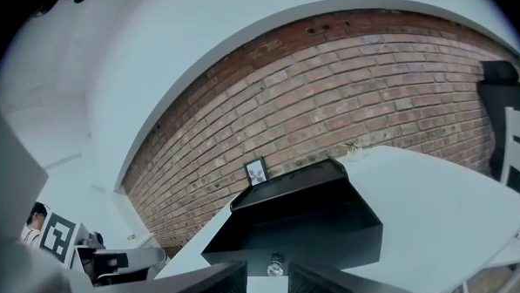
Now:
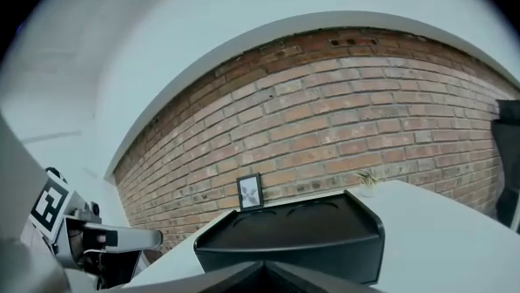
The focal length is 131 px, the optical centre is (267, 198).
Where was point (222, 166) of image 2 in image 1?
[229, 155]
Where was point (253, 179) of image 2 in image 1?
[258, 162]
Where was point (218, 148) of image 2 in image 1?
[222, 141]
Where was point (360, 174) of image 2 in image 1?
[346, 144]
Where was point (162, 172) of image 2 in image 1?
[173, 171]
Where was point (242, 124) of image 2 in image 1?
[240, 116]
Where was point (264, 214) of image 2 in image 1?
[273, 182]
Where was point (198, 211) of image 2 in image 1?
[212, 199]
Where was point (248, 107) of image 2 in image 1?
[243, 101]
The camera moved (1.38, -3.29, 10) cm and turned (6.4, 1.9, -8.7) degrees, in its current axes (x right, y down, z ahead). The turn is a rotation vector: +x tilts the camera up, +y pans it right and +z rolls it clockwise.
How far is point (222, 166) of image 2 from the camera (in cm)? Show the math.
Same point in image 1: (229, 155)
Lens distortion: small
With the camera's turn undone = (229, 155) rotated by (-6.4, -1.9, 8.7) degrees = (231, 165)
Shift in x = 231 - 222 = 9 px, too small to triangulate
Estimated depth ≈ 59.3 cm
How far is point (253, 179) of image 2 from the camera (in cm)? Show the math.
Same point in image 1: (258, 162)
Lens distortion: small
With the camera's turn undone = (258, 162) rotated by (-6.4, -1.9, 8.7) degrees = (258, 176)
Shift in x = 258 - 253 = 5 px, too small to triangulate
Estimated depth ≈ 54.8 cm
